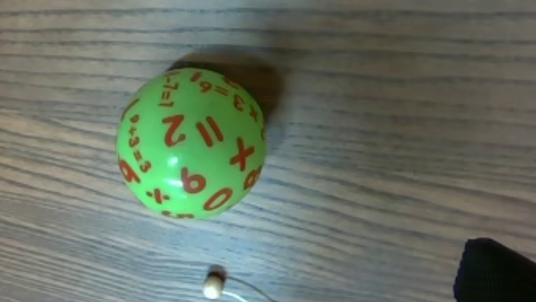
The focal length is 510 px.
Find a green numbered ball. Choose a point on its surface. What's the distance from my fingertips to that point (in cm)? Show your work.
Where the fingertips would meet: at (206, 268), depth ≈ 9.5 cm
Green numbered ball: at (192, 117), depth ≈ 19.8 cm
Ahead = object depth - fingertip depth = 19.8 - 9.5 = 10.3 cm
Right of the fingertips ≈ -0.6 cm
Down from the fingertips ≈ -2.1 cm
Total distance = sqrt(ahead^2 + right^2 + down^2) = sqrt(10.3^2 + (-0.6)^2 + (-2.1)^2) = 10.5 cm
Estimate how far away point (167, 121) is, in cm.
19.8
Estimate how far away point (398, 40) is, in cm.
22.7
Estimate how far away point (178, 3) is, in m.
0.244
